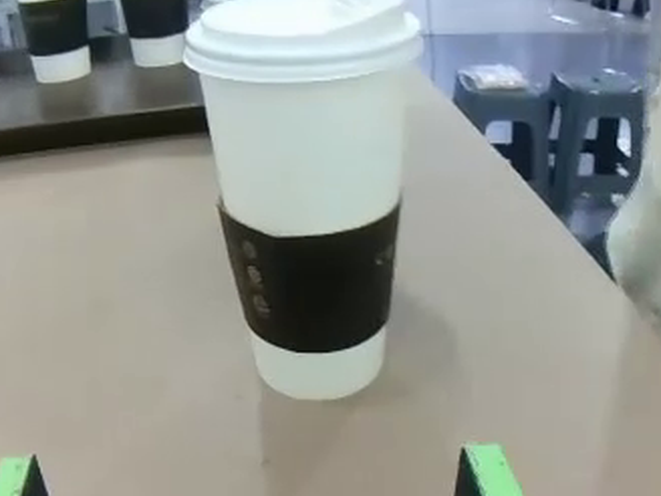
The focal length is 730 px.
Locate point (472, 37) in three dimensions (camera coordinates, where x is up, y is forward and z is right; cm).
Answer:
(123.8, 412.7, 83.6)

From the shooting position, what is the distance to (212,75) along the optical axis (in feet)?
0.802

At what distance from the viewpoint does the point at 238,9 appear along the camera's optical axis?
26.9 cm

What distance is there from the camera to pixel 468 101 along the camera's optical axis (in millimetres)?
2119

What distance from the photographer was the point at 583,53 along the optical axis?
3855 mm

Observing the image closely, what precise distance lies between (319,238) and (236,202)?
3.6 centimetres

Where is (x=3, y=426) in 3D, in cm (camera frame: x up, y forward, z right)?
(-8.3, 30.8, -15.1)

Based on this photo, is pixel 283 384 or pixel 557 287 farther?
pixel 557 287

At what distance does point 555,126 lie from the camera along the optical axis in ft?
7.296

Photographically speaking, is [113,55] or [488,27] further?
[488,27]

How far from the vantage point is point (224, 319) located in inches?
14.96

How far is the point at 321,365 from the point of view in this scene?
31.1 centimetres

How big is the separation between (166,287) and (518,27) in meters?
4.364

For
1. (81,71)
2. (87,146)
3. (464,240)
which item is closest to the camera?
(464,240)

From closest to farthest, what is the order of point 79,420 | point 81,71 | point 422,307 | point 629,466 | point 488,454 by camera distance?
point 488,454 → point 629,466 → point 79,420 → point 422,307 → point 81,71

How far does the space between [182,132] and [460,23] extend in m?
4.140

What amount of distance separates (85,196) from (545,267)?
12.69 inches

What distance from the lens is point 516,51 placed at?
3.896 m

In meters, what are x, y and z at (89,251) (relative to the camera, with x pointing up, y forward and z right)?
(-0.002, 0.445, -0.152)

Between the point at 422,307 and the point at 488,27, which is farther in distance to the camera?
the point at 488,27

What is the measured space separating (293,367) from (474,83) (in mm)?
1947

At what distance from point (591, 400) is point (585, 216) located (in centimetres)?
208.3

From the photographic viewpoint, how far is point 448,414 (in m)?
0.313
